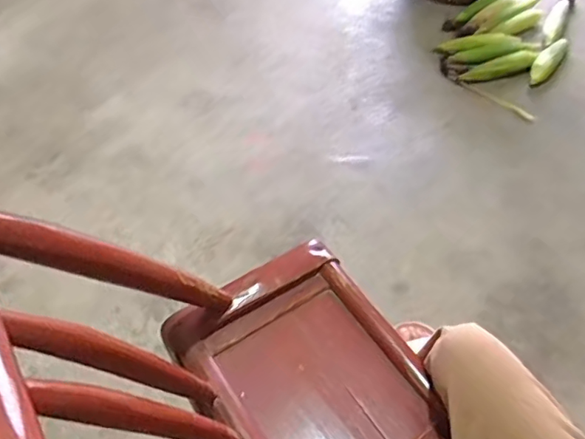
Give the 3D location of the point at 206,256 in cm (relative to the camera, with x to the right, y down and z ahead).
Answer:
(-18.5, 8.3, 115.3)

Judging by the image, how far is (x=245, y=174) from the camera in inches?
51.35

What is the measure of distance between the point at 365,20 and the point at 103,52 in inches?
35.55

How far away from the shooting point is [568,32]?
190.7cm

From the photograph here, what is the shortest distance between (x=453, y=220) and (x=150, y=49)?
3.798ft

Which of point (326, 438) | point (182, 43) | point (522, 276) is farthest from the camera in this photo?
point (182, 43)

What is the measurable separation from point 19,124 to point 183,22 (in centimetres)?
66.3

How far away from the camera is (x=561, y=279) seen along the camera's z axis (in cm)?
101.8

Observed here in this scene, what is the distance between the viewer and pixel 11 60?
176.8cm

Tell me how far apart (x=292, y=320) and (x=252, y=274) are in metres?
0.084

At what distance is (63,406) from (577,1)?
213.5cm

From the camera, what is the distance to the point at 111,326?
3.251 ft

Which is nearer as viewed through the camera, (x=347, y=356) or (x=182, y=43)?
(x=347, y=356)

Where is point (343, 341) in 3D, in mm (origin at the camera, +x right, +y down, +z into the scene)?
(69, 162, 678)

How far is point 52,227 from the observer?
0.454m

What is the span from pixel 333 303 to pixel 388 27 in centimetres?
134.7

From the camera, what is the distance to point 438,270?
3.646ft

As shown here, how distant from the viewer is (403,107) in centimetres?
152.1

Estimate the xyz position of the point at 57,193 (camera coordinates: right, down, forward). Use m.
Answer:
(-0.558, -0.061, 1.295)

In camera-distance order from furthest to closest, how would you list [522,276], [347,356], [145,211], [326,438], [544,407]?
[145,211] > [522,276] > [347,356] > [326,438] > [544,407]

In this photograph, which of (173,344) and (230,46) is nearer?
(173,344)

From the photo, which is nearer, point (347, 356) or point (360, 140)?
point (347, 356)

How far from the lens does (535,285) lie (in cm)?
104.3
